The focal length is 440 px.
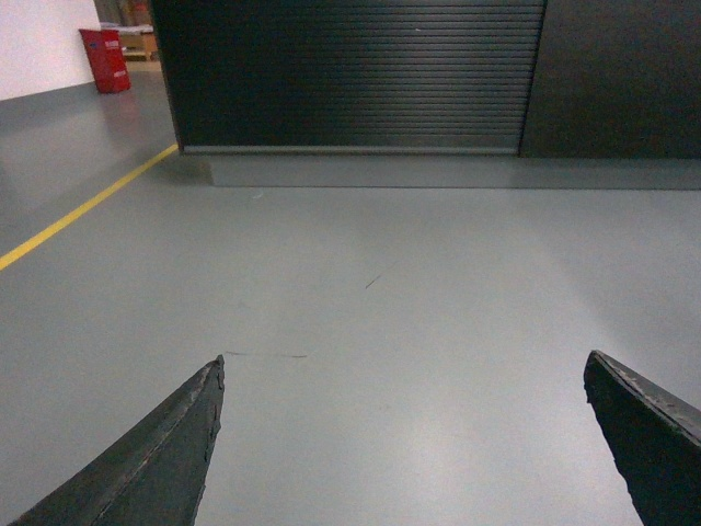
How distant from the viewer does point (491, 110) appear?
5.409 feet

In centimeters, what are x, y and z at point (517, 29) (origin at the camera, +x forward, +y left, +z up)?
(149.7, -53.4, 82.8)

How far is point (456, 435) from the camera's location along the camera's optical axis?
0.772 meters

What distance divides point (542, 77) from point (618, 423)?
1.723 meters

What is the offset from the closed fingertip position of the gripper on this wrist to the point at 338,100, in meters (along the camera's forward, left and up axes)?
(1.578, 0.093, 0.678)

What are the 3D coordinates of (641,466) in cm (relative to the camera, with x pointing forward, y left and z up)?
(8.0, -5.1, -3.6)

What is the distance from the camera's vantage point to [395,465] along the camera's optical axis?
72.6cm

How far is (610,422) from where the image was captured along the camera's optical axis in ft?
0.287

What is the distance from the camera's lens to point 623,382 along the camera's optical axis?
8.5 centimetres

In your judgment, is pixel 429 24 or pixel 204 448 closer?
pixel 204 448

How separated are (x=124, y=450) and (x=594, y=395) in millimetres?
93

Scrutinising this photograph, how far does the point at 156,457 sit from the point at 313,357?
35.02 inches

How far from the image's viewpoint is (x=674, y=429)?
0.244 ft

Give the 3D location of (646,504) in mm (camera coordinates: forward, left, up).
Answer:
(80, -52, -42)

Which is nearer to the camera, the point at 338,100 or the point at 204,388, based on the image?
the point at 204,388

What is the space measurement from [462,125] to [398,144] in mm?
257

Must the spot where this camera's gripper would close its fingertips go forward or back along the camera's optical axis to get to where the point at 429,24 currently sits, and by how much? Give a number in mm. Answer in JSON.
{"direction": "forward", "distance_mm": 1418}

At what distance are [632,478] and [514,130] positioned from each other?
1.772 metres

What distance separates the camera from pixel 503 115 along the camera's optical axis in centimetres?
165.1

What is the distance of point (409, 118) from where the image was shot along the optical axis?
1.702 metres

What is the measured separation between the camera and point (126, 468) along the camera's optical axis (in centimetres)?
6.8

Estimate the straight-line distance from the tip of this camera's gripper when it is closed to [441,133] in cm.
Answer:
173.6

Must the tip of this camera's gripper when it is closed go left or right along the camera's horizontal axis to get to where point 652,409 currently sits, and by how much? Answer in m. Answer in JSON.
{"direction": "right", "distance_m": 0.043}

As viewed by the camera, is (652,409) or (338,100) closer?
(652,409)
